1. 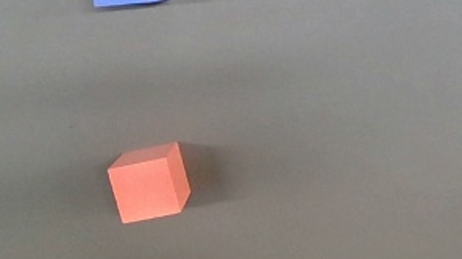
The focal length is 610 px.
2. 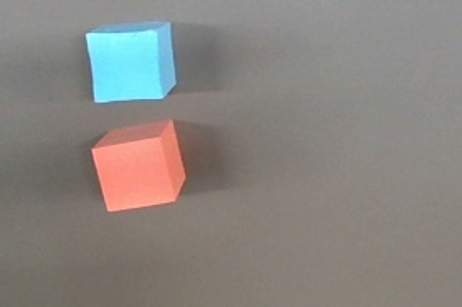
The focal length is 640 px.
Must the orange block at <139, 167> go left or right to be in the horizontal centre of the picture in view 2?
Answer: right
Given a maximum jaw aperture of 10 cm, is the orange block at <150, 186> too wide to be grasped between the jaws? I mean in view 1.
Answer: nope
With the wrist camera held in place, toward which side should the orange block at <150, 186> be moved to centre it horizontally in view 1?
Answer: right
